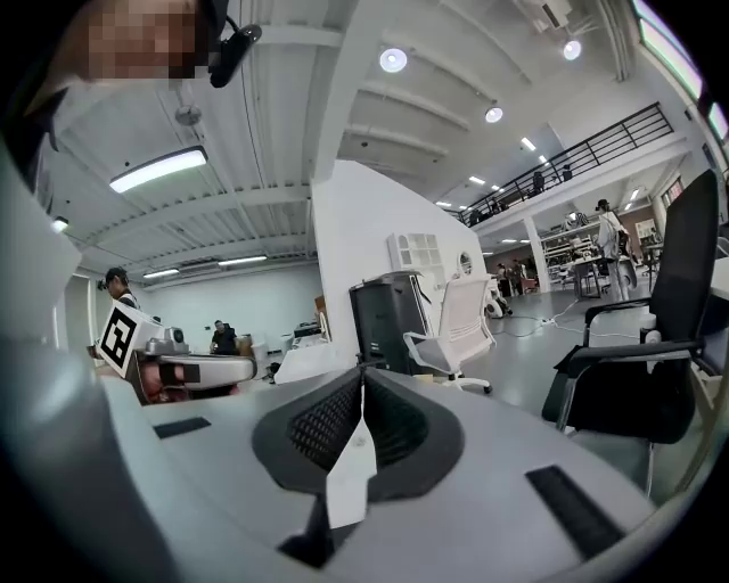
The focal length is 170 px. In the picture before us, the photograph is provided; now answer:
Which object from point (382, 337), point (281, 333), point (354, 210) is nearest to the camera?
point (382, 337)

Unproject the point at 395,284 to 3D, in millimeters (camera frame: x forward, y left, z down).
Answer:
(1429, -253, -23)

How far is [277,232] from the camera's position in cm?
342.7

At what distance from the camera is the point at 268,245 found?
3.557 meters

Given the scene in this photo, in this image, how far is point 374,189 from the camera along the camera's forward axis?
300.3cm

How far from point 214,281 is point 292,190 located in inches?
157.76

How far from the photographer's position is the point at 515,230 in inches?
185.14

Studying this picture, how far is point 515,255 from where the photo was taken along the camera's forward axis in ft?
18.280

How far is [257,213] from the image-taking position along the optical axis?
2.529 metres

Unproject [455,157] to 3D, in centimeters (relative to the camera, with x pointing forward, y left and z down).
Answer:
(507.2, -329.8, -476.3)

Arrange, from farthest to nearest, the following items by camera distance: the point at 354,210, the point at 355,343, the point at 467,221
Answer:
the point at 467,221 → the point at 354,210 → the point at 355,343

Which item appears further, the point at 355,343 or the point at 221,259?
the point at 221,259

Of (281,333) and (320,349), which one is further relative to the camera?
(281,333)

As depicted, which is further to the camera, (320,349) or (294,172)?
(294,172)

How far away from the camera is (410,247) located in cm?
287.1

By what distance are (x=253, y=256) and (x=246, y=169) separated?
2432 mm

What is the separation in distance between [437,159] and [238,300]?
8518mm

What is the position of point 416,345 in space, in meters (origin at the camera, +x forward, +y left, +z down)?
(1.141, -0.353, 0.409)

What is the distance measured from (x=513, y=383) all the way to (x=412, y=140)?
676.6cm

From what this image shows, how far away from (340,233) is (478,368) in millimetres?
2017

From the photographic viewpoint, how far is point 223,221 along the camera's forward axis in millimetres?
2406

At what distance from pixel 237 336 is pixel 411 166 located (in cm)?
843.6

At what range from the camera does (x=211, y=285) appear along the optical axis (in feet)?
13.127
